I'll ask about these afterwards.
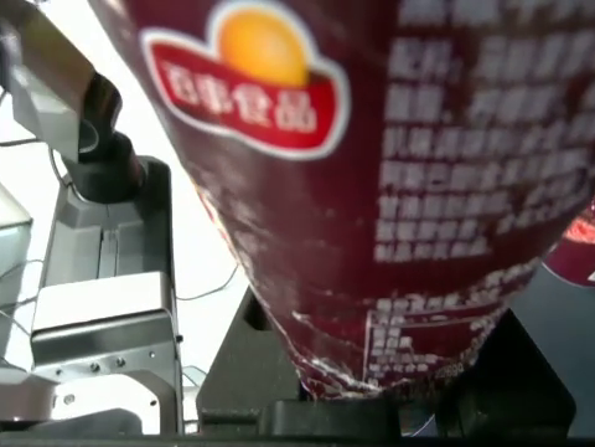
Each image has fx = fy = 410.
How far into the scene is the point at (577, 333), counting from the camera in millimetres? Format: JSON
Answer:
{"value_mm": 270}
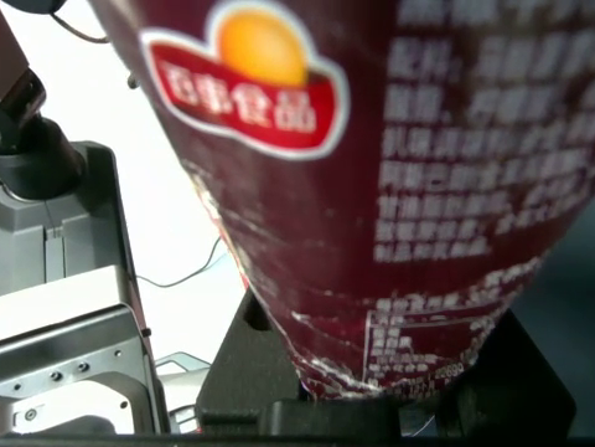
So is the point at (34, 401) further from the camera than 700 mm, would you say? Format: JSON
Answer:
{"value": false}
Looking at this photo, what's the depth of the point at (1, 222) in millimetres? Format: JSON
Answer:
{"value_mm": 496}
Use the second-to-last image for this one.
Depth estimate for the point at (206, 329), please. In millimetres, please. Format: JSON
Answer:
{"value_mm": 1223}
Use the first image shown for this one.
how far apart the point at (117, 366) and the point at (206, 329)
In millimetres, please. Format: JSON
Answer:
{"value_mm": 787}
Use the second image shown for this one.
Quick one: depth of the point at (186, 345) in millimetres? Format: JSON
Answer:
{"value_mm": 1128}
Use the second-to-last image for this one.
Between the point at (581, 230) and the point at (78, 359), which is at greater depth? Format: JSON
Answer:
{"value": "point at (78, 359)"}
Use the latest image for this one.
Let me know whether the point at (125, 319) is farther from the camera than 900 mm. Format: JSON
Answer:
{"value": false}
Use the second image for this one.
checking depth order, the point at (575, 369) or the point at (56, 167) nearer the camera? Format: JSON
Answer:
{"value": "point at (575, 369)"}
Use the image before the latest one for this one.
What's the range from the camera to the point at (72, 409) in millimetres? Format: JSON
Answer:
{"value_mm": 409}
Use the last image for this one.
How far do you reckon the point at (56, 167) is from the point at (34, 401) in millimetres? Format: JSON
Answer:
{"value_mm": 252}
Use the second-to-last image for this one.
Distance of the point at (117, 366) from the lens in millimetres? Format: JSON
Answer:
{"value_mm": 455}
